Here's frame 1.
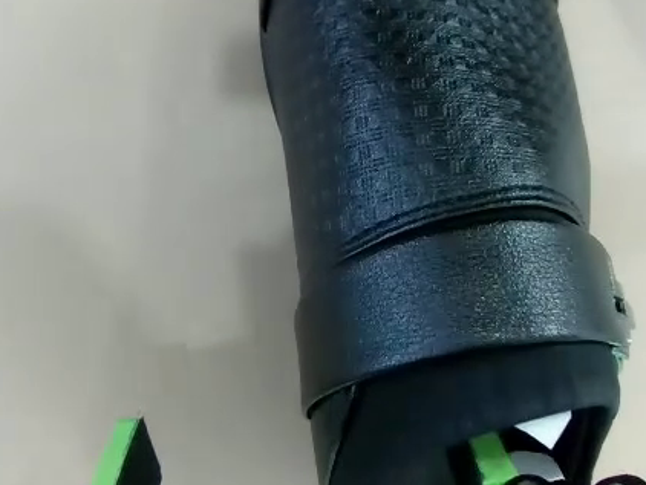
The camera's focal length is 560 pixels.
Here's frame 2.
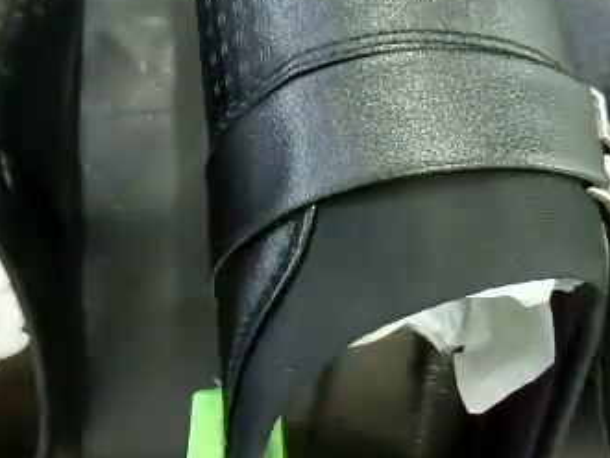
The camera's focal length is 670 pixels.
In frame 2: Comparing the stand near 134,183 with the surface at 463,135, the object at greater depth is the stand near 134,183.
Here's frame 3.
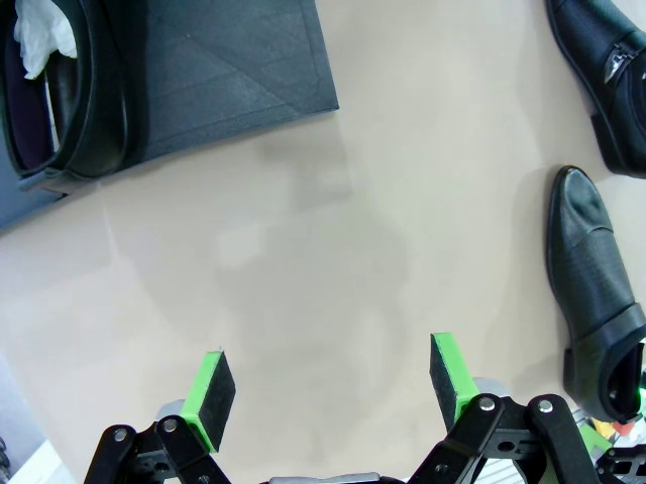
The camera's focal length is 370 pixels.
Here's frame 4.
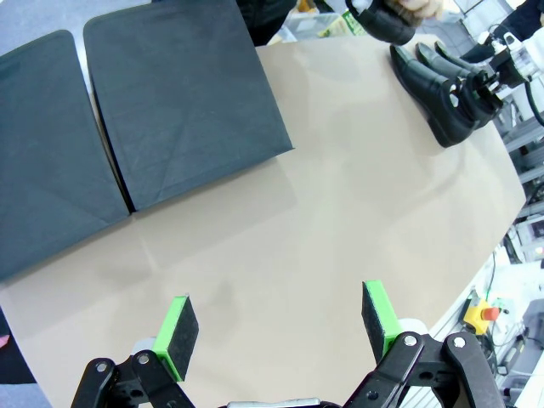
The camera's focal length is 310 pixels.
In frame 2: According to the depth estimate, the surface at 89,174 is 231 mm from the camera.
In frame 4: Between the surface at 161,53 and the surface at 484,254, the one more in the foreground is the surface at 161,53.
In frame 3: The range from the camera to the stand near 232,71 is 217 mm.
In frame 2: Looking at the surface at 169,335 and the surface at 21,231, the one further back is the surface at 169,335.
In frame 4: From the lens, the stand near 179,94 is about 334 mm away.
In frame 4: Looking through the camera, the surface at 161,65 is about 323 mm away.
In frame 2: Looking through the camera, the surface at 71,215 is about 203 mm away.
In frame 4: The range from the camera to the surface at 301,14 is 1587 mm.
